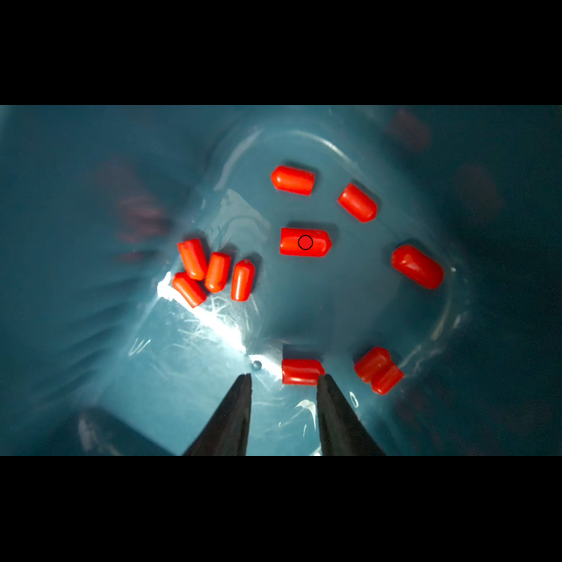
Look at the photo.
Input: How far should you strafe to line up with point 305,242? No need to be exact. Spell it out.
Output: right one centimetre
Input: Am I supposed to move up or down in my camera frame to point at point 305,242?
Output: up
